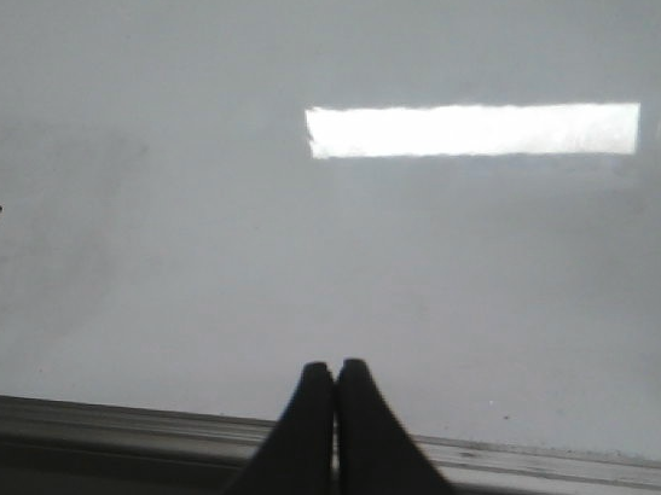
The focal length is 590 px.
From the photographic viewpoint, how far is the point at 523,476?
246 millimetres

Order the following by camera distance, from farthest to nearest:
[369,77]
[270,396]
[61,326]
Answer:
1. [369,77]
2. [61,326]
3. [270,396]

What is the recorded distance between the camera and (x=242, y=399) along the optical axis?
0.895ft

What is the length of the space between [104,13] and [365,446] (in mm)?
345

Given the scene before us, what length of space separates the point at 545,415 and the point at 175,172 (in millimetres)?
216

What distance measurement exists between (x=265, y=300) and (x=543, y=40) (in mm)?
197

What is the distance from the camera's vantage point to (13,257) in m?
0.312

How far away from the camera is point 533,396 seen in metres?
0.257

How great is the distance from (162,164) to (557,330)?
0.702 feet

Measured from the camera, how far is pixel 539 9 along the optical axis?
315mm

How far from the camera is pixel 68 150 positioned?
32.8 cm

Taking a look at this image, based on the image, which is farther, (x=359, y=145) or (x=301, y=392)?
(x=359, y=145)

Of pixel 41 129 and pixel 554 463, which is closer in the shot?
pixel 554 463

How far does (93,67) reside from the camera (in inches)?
13.49

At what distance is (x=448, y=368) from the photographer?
265 mm

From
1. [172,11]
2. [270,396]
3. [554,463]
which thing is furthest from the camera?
[172,11]

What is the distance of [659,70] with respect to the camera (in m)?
0.296

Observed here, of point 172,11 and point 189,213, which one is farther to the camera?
point 172,11

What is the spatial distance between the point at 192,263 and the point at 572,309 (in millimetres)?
181

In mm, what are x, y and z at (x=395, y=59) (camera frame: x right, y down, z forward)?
(35, -101, 318)

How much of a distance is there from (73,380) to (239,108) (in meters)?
0.161

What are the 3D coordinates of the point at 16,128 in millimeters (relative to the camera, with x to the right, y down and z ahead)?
(-176, -67, 337)

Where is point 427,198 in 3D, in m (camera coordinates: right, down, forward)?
(0.048, -0.024, 0.292)
